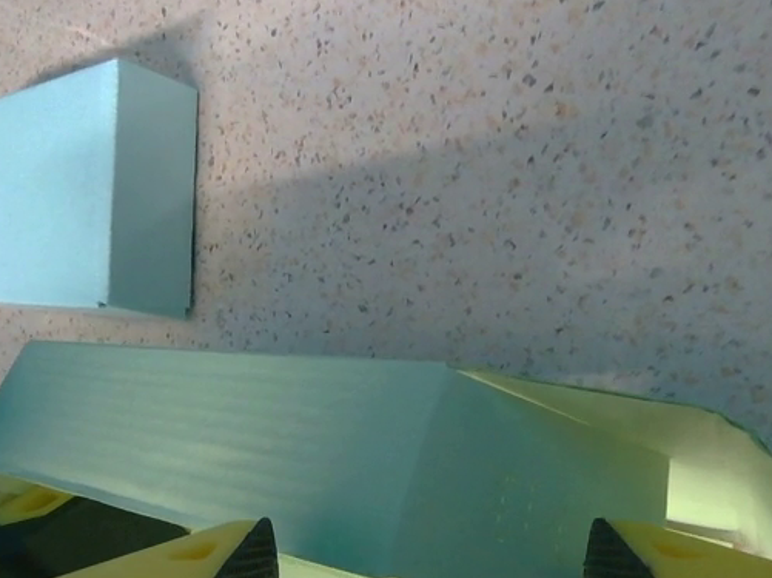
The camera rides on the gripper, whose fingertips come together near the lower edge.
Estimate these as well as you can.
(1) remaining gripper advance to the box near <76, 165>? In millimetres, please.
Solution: 193 mm
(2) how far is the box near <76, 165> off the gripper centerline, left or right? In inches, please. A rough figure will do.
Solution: 6 in left
